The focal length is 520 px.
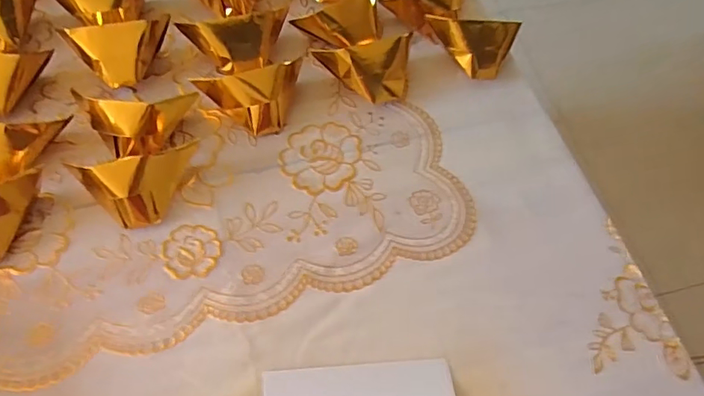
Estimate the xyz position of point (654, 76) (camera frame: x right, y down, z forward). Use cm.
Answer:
(81.1, -32.6, 138.2)

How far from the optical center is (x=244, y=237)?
16.72 inches

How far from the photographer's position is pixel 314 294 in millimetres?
407

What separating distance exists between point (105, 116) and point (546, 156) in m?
0.393

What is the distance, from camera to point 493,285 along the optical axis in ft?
1.384

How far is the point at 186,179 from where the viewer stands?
0.441 metres

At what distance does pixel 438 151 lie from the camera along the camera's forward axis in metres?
0.478

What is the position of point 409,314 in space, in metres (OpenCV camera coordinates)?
(0.044, 0.091, 0.399)

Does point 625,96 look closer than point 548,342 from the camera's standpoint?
No

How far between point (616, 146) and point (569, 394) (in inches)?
41.73

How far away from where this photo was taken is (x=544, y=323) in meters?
0.409

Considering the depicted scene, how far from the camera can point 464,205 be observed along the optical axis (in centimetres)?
45.1

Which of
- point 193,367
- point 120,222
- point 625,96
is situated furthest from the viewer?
point 625,96

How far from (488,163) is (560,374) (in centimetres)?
18.9

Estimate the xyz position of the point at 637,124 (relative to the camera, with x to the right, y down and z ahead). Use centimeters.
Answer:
(70.5, -18.1, 127.0)

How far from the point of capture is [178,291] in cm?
39.9

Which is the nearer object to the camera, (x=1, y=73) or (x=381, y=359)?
(x=381, y=359)

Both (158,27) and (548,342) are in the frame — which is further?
(158,27)

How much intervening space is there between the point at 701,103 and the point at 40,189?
1.382 m

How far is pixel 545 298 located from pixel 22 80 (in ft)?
1.601

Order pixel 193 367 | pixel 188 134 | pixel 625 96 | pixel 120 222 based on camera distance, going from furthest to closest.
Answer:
pixel 625 96, pixel 188 134, pixel 120 222, pixel 193 367

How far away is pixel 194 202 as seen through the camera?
432 mm

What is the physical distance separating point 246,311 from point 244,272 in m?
0.033
